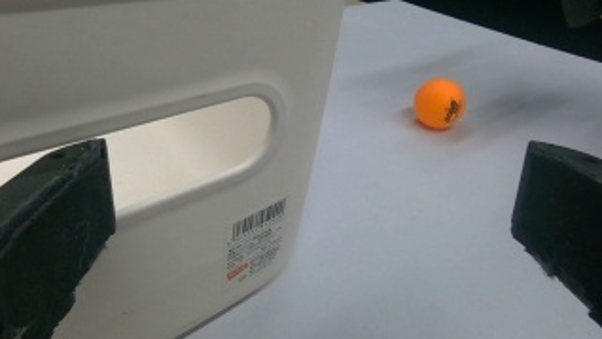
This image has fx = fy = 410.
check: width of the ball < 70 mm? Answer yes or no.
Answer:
yes
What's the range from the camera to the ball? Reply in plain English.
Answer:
I'd say 322 mm.
